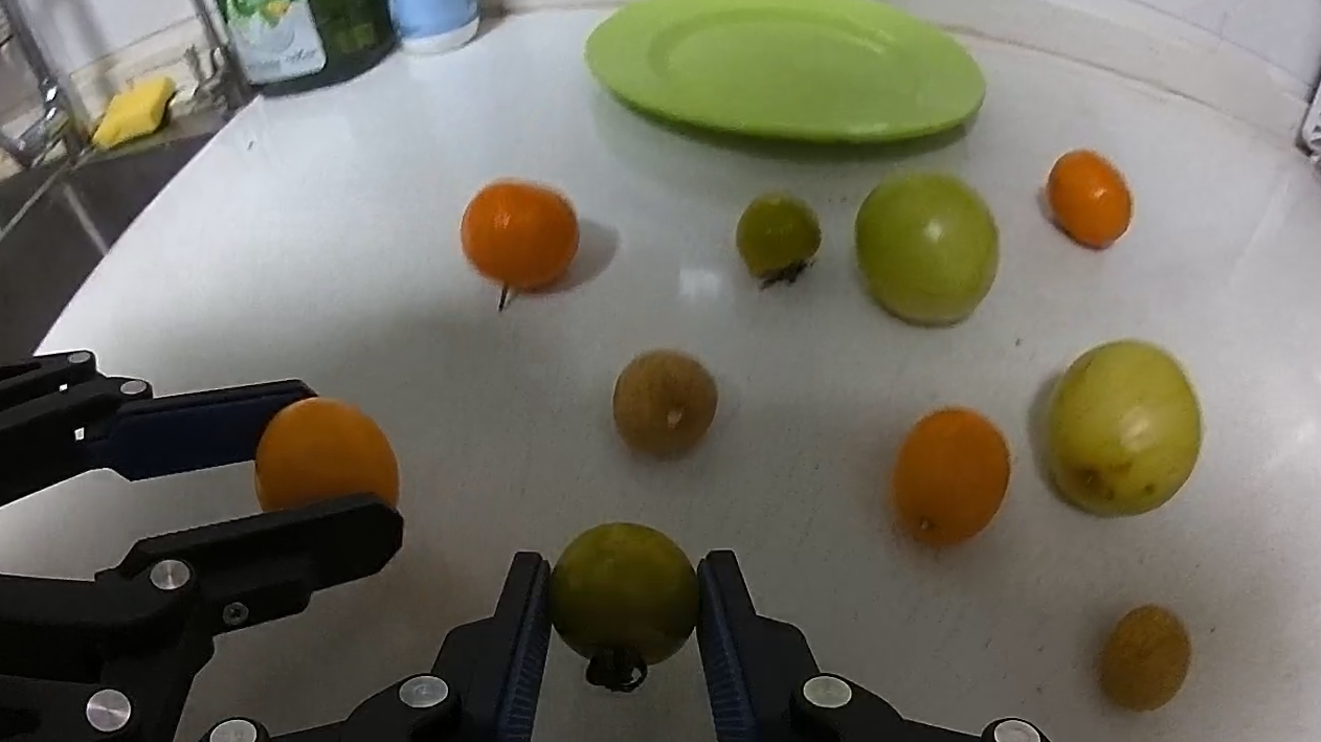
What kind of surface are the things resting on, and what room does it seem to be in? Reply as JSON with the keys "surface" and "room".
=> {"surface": "white countertop", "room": "kitchen"}
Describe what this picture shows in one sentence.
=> Two black robotic grippers each hold a piece of fruit above a white counter where more orange, green and brown fruits are scattered in front of a green plate.
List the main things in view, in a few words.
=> Assorted fruits, green plate, grippers, sink, yellow sponge, bottles
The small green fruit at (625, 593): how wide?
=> 1.1 in.
